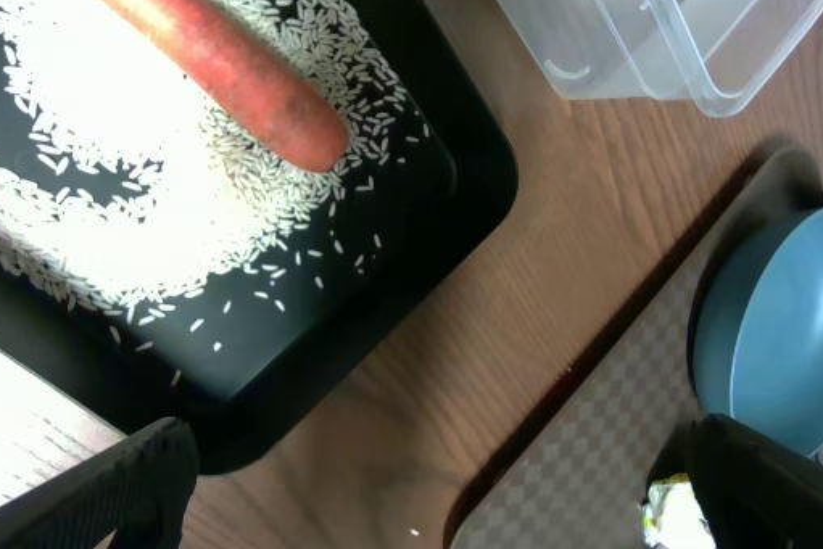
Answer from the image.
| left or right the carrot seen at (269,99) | Left. |
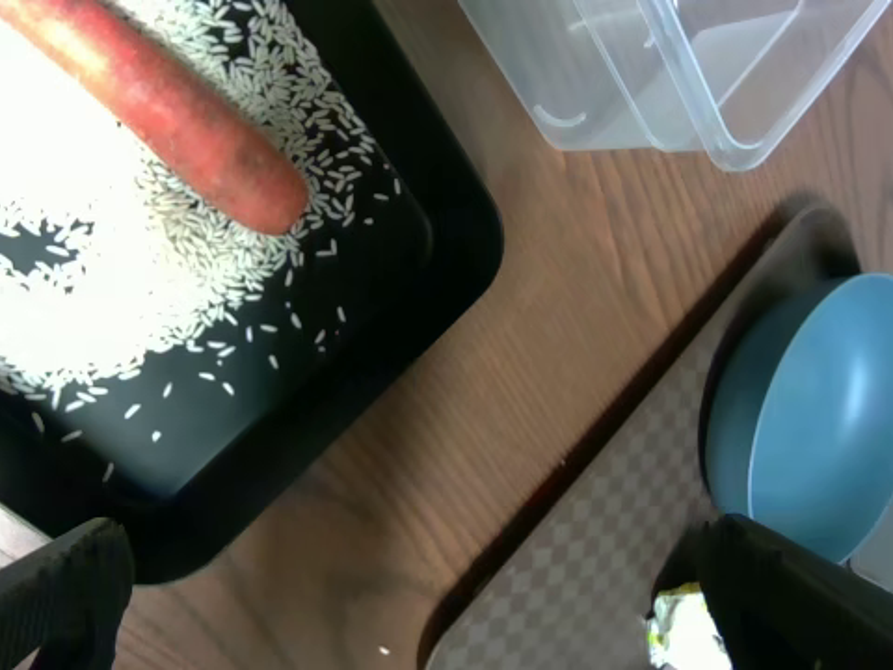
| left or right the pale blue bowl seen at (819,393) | Right. |
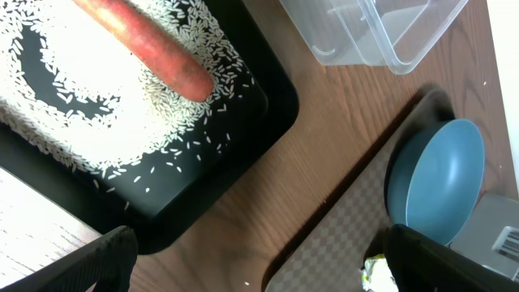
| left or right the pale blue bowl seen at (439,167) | Right. |
